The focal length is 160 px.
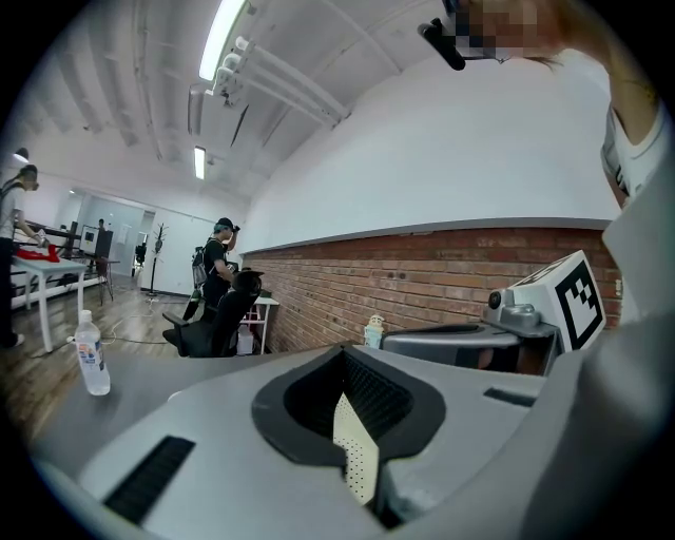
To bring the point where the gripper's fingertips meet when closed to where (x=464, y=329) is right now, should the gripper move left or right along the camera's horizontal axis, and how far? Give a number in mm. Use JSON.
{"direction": "right", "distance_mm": 117}

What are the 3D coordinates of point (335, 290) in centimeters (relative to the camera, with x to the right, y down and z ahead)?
(-2.3, 16.6, 117.4)

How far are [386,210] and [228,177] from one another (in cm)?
432.7

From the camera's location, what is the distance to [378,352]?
0.096m

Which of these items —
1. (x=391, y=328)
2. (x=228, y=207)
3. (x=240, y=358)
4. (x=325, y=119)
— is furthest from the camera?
(x=228, y=207)

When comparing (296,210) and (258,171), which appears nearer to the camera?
(296,210)

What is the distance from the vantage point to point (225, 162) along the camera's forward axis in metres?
2.644

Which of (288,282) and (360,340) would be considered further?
(288,282)

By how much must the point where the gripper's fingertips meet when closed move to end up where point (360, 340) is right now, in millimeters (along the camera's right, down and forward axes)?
(124, 397, 832)

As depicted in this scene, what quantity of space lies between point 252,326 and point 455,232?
2.786m

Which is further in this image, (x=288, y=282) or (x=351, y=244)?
(x=288, y=282)

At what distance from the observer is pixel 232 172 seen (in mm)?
2987

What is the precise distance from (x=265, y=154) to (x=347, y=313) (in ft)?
10.228

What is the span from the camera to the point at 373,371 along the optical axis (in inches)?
2.84

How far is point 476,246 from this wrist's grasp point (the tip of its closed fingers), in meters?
0.781

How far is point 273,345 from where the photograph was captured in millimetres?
1792

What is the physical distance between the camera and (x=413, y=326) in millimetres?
730

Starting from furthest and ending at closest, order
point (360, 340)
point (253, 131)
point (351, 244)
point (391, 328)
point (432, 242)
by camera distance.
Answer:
1. point (253, 131)
2. point (351, 244)
3. point (360, 340)
4. point (391, 328)
5. point (432, 242)

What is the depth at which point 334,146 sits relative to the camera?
1345mm

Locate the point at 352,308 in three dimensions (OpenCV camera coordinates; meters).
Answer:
(0.091, 0.266, 1.032)

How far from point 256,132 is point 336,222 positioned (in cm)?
242.9

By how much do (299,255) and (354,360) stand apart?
1.654 meters

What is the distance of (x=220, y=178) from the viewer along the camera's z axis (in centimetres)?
325.4

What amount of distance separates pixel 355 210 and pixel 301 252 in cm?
86.1

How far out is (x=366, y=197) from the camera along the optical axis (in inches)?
36.71

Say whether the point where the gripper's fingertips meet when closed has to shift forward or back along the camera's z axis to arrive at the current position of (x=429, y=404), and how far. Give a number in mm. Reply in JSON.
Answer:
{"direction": "back", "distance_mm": 63}

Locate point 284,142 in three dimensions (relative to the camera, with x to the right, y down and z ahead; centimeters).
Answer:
(-89.3, -205.0, 213.5)
